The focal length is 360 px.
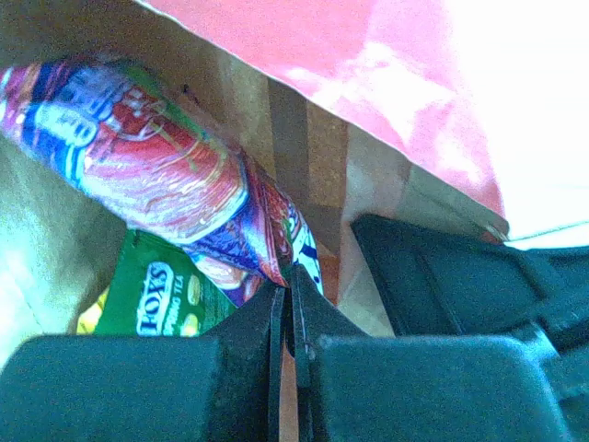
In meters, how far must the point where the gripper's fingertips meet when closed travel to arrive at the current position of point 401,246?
0.064

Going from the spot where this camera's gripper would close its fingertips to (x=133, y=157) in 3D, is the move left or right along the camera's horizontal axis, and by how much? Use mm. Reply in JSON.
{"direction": "left", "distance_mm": 37}

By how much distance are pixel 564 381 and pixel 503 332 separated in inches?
0.88

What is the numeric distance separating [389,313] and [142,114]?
0.132 metres

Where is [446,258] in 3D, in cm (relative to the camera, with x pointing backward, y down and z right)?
(-16.3, 1.7, 6.9)

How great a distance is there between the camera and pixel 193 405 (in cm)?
3.0

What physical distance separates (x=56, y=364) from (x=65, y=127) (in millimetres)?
72

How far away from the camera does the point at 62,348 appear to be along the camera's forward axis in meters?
0.033

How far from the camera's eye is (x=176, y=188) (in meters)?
0.097

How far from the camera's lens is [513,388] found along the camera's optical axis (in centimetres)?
3.1

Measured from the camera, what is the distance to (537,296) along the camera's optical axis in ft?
0.436

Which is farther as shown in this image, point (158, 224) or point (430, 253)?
point (430, 253)

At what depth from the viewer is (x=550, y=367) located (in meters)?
0.120

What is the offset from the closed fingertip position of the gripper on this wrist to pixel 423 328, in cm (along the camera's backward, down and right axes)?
(-0.4, 2.8, 5.9)

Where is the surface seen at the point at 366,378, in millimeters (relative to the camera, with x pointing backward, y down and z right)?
(-31, 14, 6)

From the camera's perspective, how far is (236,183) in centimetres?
10.6

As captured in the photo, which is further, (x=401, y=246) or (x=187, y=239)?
(x=401, y=246)

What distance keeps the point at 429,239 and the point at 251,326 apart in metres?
0.117

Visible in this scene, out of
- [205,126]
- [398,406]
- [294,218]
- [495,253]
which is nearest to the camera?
[398,406]

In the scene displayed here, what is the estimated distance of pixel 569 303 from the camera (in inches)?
4.91

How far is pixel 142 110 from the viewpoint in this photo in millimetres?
94

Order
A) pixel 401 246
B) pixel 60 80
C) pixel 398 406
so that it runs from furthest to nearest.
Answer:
pixel 401 246 > pixel 60 80 > pixel 398 406

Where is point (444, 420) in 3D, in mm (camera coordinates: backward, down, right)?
(-29, 17, 12)

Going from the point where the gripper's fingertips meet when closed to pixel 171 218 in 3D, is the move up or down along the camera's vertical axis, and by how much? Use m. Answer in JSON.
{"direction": "up", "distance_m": 0.019}

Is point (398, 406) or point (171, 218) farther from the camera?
point (171, 218)

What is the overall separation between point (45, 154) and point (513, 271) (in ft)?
0.538
